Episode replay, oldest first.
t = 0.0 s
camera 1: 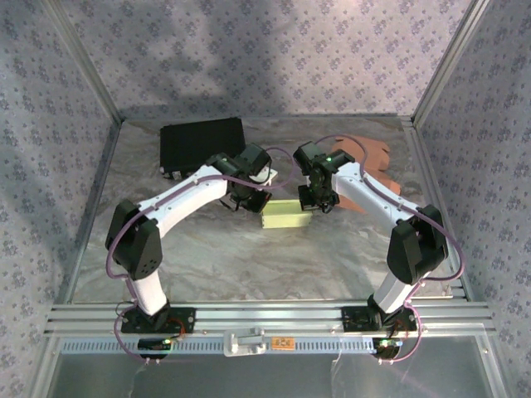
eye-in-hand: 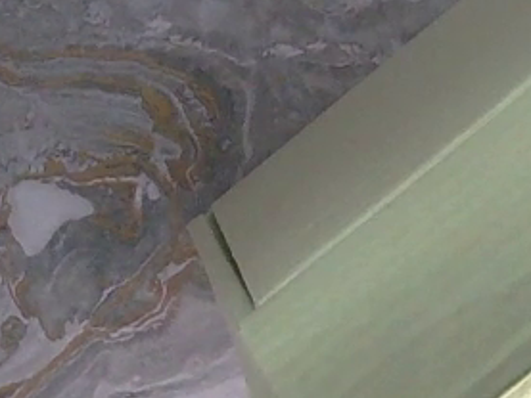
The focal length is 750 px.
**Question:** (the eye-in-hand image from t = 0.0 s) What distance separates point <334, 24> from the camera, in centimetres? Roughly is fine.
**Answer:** 20 cm

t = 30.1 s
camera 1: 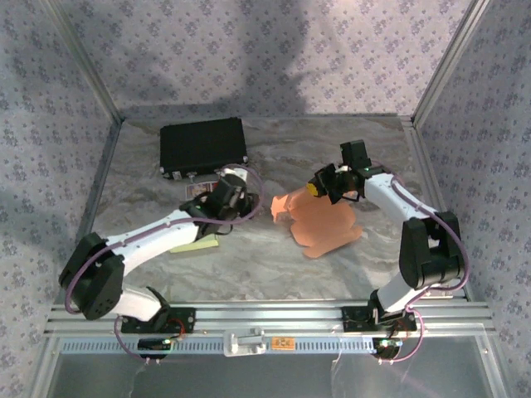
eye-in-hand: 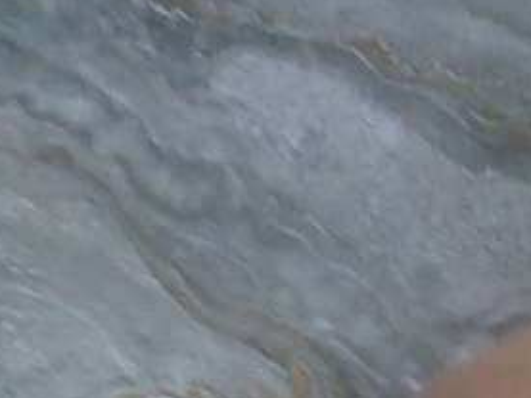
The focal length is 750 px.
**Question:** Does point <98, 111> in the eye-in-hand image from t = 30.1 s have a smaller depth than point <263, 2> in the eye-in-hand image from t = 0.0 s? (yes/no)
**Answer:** No

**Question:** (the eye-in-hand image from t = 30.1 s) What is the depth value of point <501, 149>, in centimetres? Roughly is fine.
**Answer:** 28 cm

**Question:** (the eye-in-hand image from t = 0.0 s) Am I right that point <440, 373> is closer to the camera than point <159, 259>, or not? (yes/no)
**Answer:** Yes

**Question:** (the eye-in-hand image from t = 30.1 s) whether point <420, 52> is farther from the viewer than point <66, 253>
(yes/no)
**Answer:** Yes

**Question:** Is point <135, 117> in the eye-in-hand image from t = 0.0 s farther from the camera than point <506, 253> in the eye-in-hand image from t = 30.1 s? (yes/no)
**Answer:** No

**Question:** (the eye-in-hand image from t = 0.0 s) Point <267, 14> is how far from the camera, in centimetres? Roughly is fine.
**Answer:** 20 cm

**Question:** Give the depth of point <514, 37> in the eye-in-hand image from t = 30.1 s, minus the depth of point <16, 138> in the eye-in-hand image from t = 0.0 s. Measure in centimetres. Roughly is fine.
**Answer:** 10 cm

